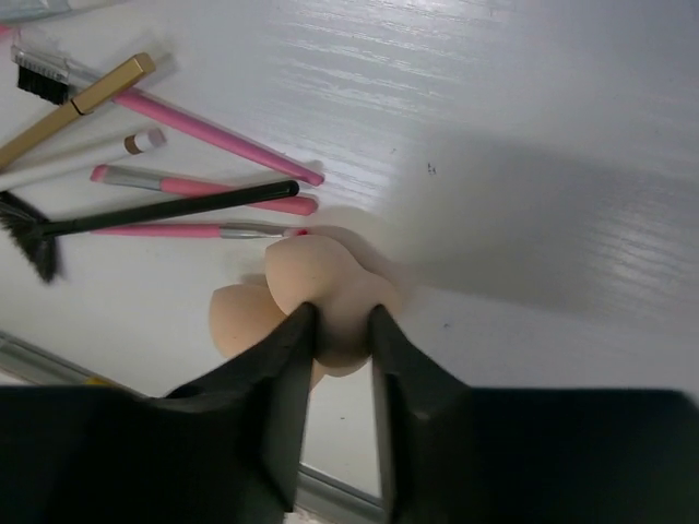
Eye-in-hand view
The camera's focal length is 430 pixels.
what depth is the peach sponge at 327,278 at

0.14 m

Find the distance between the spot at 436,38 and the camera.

0.12 m

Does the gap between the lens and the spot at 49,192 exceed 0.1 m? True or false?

True

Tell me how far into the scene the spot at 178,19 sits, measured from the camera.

0.14 m

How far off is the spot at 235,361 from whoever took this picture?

0.09 m

